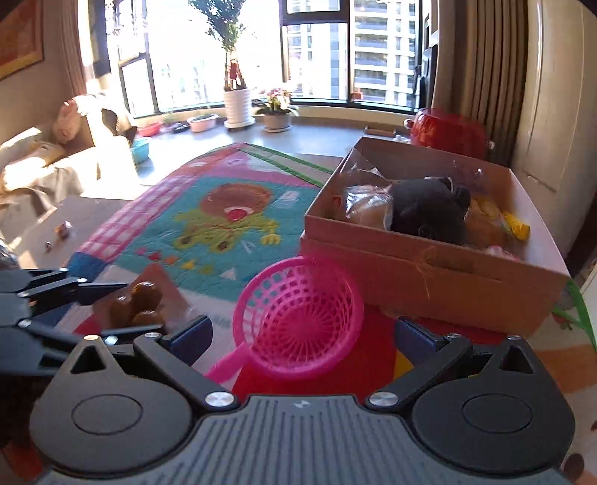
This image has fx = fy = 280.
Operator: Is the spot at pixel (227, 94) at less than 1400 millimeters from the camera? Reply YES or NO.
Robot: NO
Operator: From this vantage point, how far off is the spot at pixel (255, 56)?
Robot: 236.5 centimeters
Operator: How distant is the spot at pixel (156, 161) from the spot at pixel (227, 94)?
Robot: 93.5 centimeters
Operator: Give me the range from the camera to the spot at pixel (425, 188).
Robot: 20.4 centimeters
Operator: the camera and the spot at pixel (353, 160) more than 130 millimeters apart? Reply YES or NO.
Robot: YES
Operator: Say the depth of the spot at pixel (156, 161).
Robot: 210.2 centimeters
